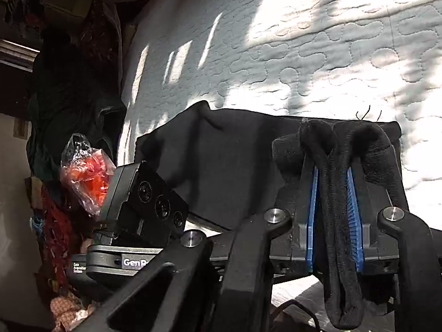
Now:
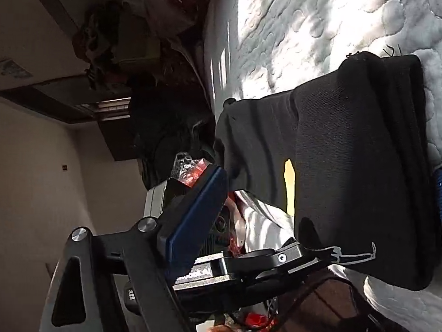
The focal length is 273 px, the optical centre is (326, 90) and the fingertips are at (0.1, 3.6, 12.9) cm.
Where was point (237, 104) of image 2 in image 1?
[235, 113]
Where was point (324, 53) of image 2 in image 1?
[412, 99]
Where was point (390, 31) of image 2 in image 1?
out of view
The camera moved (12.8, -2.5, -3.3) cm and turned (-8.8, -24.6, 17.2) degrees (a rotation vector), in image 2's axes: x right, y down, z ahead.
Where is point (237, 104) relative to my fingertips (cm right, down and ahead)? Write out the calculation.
In image 1: (235, 113)
Lens distortion: small
Corrected for the turn = (235, 113) rotated by (8.8, 24.6, -17.2) degrees = (358, 78)
Parallax in x = 358 − 237 = 121 px
Pixels from centre = 358 − 326 = 32 px
Depth = (focal length × move right − pixels from centre × move ahead) / parallax = (273 × 12.8 − 32 × (-3.3)) / 121 = (3494.4 − (-105.6)) / 121 = 3600 / 121 = 29.8 cm
Right of the camera ≈ -10.1 cm
Down from the camera ≈ 1.7 cm
Offset = (right, down, depth) − fingertips = (-10.1, 1.7, 29.8) − (0.1, 3.6, 12.9) = (-10.2, -1.9, 16.9) cm
Between the fingers? no
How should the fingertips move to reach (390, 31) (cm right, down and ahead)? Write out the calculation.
In image 1: out of view, so can't triangulate
Estimated depth ≈ 11.5 cm
Right of the camera ≈ 2.8 cm
Down from the camera ≈ -2.6 cm
Offset = (right, down, depth) − fingertips = (2.8, -2.6, 11.5) − (0.1, 3.6, 12.9) = (2.7, -6.2, -1.4) cm
Between the fingers? no
